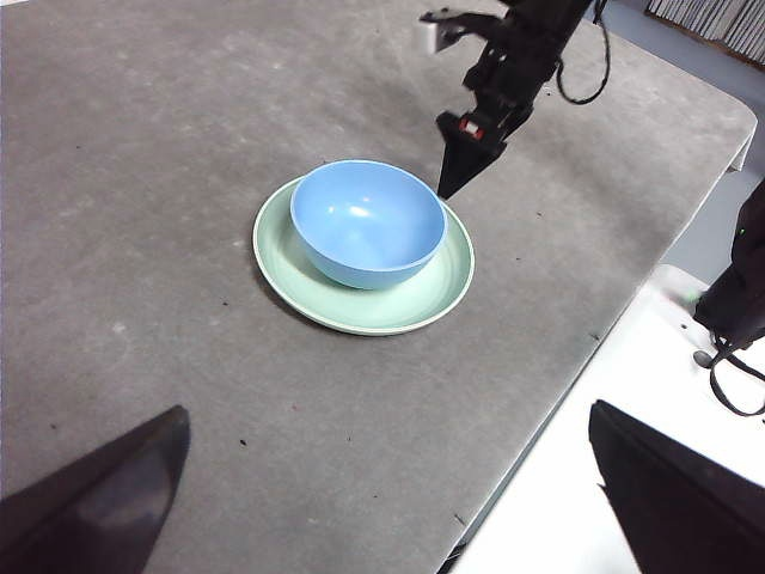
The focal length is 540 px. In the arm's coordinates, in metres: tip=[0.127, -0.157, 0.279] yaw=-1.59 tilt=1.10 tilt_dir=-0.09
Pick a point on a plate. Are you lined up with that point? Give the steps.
Plate: at (360, 309)
Spot straight below the gripper: below the picture
Gap right in the picture: about 0.005 m
Gap up in the picture: about 0.238 m
Picture right, in the arm's axes = (cos(yaw), sin(yaw)) = (cos(-1.59), sin(-1.59)) = (-0.019, -1.000)
Picture up, in the arm's axes = (-sin(yaw), cos(yaw)) = (1.000, -0.019)
Move = gap right * picture right + gap up * picture up = 0.005 * (-0.019, -1.000) + 0.238 * (1.000, -0.019) = (0.238, -0.010) m
Target = tip + move = (0.127, -0.157) + (0.238, -0.010) = (0.365, -0.167) m
Length of the move = sqrt(0.238^2 + (-0.010)^2) = 0.238 m
Lined up (within 0.02 m)? 0.238 >= 0.02, so no
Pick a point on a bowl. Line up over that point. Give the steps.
Bowl: at (367, 223)
Spot straight below the gripper: below the picture
Gap right in the picture: about 0.008 m
Gap up in the picture: about 0.340 m
Picture right, in the arm's axes = (cos(yaw), sin(yaw)) = (cos(-1.59), sin(-1.59)) = (-0.019, -1.000)
Picture up, in the arm's axes = (-sin(yaw), cos(yaw)) = (1.000, -0.019)
Move = gap right * picture right + gap up * picture up = 0.008 * (-0.019, -1.000) + 0.340 * (1.000, -0.019) = (0.340, -0.014) m
Target = tip + move = (0.127, -0.157) + (0.340, -0.014) = (0.467, -0.171) m
Length of the move = sqrt(0.340^2 + (-0.014)^2) = 0.340 m
Lined up to begin with (within 0.02 m)? 0.340 >= 0.02, so no
